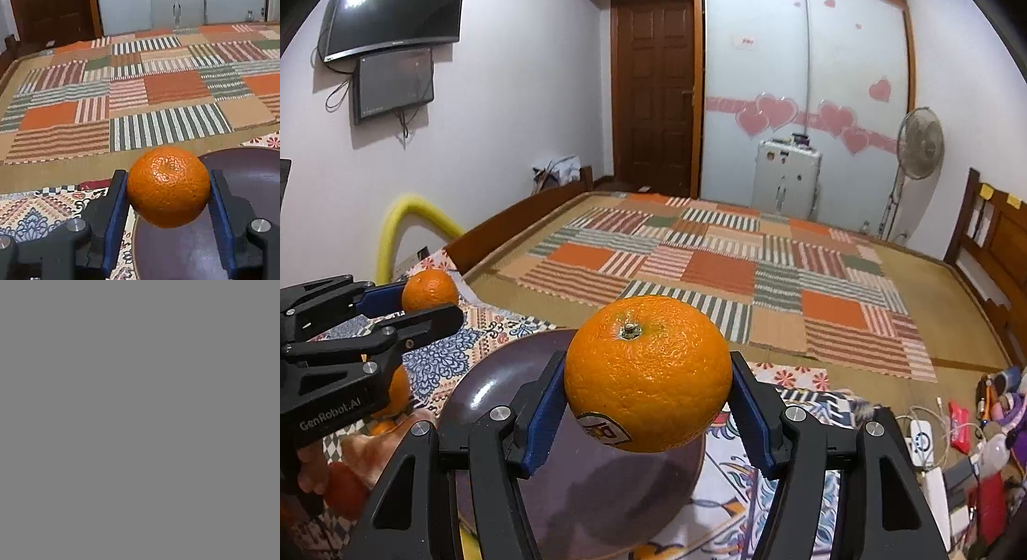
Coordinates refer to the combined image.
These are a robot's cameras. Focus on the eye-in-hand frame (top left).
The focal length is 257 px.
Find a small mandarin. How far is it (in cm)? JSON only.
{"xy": [168, 191], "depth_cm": 9.8}
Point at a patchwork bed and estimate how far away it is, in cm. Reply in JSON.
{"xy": [170, 93], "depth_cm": 74.4}
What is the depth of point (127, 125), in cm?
63.4
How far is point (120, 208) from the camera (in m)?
0.094
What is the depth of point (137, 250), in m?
0.173
